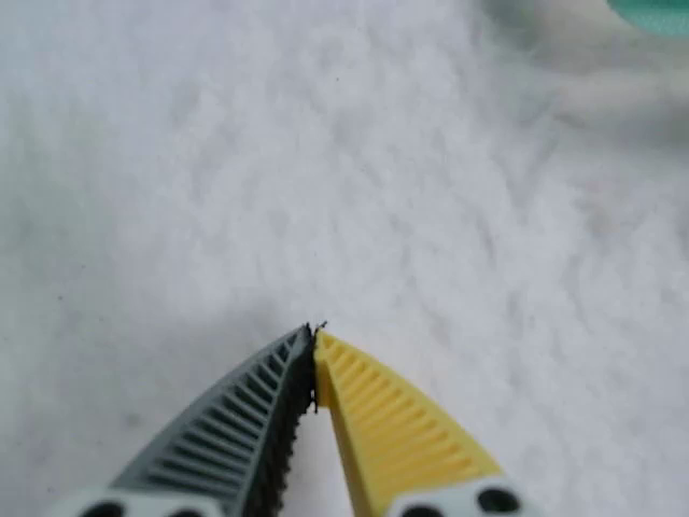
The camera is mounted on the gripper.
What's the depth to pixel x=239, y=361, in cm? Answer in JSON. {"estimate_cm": 14.8}
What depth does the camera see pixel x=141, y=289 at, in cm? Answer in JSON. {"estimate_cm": 15.5}
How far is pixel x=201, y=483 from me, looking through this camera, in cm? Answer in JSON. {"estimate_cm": 7.9}
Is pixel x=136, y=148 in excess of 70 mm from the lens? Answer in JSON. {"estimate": true}
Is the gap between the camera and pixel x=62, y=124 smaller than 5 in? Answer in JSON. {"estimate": false}
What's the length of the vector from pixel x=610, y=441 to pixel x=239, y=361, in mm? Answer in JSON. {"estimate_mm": 107}
